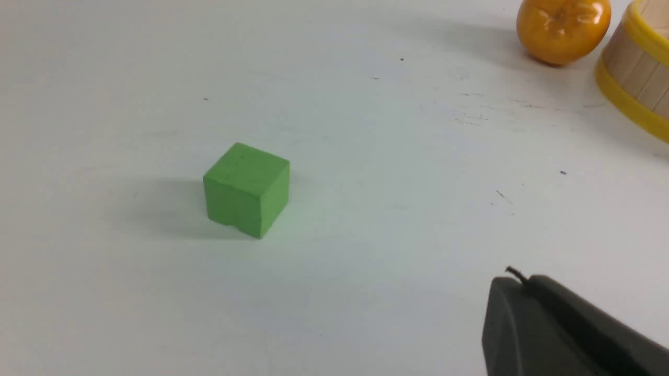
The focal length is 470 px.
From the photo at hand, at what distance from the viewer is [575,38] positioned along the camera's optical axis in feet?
1.42

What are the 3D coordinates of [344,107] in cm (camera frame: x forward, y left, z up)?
(38.0, -0.6, 7.0)

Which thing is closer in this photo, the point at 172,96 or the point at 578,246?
the point at 578,246

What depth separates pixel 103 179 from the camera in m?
0.29

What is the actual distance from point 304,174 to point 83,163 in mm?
141

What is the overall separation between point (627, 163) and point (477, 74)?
0.488 feet

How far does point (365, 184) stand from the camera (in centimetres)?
31.8

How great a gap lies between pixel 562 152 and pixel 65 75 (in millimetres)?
391

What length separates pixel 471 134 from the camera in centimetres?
37.2

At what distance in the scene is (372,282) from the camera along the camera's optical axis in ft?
0.86

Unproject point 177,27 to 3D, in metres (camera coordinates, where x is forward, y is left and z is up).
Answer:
(0.443, 0.149, 0.156)

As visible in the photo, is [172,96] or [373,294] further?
[172,96]

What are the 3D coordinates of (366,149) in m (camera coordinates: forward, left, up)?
(0.345, -0.021, 0.033)

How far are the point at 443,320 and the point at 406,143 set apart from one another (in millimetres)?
150

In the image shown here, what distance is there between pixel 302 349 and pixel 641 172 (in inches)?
11.68

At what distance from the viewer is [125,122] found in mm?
336

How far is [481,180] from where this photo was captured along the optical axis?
334mm

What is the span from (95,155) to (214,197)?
4.03 inches

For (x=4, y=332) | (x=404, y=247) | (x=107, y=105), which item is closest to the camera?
(x=4, y=332)

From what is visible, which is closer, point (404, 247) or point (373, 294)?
point (373, 294)

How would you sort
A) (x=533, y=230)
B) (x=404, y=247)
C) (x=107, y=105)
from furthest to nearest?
(x=107, y=105) > (x=533, y=230) > (x=404, y=247)

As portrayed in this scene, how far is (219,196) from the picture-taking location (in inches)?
10.27

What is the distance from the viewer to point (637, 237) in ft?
1.01
